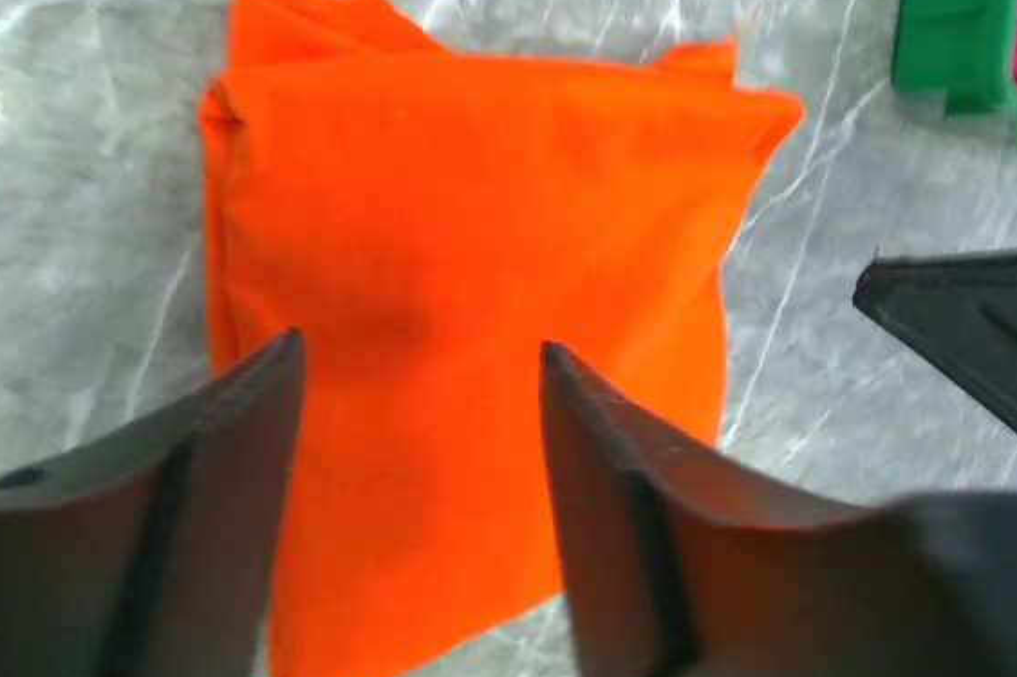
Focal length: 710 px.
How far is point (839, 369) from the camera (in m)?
0.421
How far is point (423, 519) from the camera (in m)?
0.227
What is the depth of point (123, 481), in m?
0.072
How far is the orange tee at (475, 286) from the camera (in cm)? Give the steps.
Real size ≈ 19.6 cm
Edge pixels: (421, 663), (509, 57)
Apparent size = sqrt((509 - 421)^2 + (663 - 57)^2) = 612 px
Depth = focal length * real size / apparent size = 710 * 19.6 / 612 = 22.7 cm
